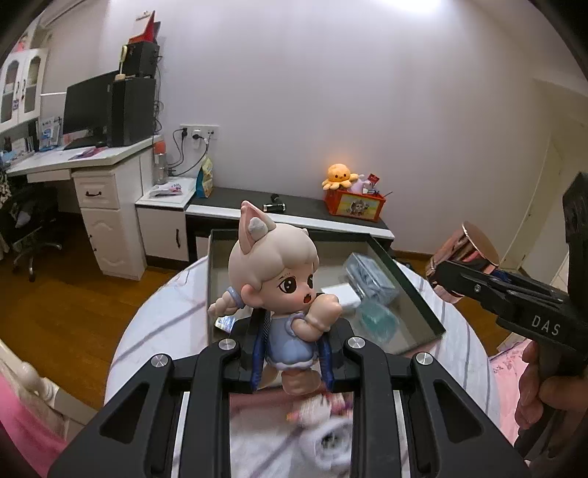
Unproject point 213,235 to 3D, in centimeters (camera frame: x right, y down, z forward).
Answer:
(-11.0, -1.0, 32.0)

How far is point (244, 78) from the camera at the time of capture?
1.020 metres

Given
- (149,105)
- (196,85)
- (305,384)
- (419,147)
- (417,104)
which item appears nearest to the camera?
(305,384)

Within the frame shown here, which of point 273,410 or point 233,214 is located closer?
point 273,410

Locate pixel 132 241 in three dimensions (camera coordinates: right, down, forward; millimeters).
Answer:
(-849, -4, 1023)

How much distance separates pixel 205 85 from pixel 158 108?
332 mm

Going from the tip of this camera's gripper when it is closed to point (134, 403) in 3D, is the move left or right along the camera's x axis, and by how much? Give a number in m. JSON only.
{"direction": "left", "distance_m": 0.048}

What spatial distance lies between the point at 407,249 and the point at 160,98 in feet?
7.165

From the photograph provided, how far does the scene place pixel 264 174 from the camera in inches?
53.66

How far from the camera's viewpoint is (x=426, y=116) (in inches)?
45.79

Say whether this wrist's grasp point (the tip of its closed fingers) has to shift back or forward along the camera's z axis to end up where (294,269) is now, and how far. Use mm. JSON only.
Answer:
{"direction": "back", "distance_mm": 44}

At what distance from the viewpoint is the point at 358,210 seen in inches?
51.48

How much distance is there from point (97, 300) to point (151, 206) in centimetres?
63.5

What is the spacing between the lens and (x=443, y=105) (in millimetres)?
1100

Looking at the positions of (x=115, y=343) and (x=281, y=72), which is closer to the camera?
(x=115, y=343)

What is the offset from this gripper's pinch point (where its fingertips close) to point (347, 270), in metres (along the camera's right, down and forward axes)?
(0.094, 0.011, 0.221)

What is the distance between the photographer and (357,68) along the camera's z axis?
3.296 ft

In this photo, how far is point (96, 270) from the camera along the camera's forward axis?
1.053 meters

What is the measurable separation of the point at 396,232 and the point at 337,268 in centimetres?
151.8

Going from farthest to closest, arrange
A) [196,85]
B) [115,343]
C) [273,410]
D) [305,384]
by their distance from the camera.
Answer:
[196,85], [115,343], [273,410], [305,384]

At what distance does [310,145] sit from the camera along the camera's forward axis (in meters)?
1.280

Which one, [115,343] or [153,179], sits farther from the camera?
[153,179]

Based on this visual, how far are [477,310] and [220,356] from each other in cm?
216.5

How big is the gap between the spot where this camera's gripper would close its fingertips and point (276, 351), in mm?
50

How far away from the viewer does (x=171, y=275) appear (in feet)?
4.015

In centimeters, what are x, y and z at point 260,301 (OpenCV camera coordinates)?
(-1.1, 2.3, 8.4)

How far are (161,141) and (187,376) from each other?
4.606 ft
